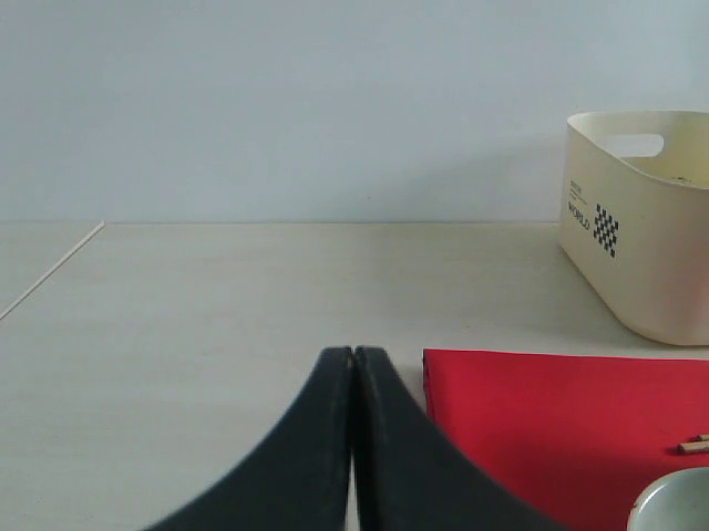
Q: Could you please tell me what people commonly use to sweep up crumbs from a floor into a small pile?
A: A broom
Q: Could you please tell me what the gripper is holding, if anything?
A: The gripper does not appear to be holding anything.
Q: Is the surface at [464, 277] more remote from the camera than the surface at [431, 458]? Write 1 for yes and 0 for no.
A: 1
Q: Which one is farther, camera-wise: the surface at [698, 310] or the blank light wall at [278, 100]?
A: the blank light wall at [278, 100]
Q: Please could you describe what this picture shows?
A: A dark gripper points over a pale table with a red mat, part of a pale round dish, the tips of some wooden sticks and a cream bin with a checkered print, in front of a plain light wall.
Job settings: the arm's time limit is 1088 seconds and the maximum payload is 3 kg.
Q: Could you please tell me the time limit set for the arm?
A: The arm's time limit is 1088 seconds.
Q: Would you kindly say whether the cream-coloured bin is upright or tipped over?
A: The cream-coloured bin is standing upright.
